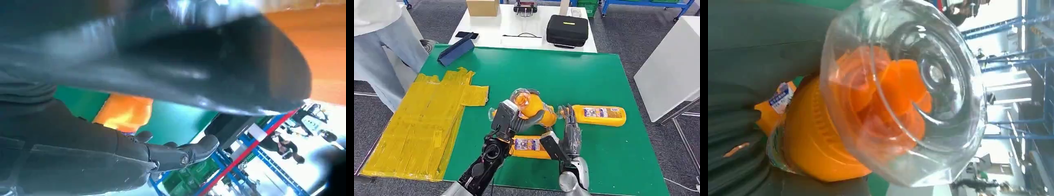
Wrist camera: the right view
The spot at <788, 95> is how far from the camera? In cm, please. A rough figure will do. 31 cm.
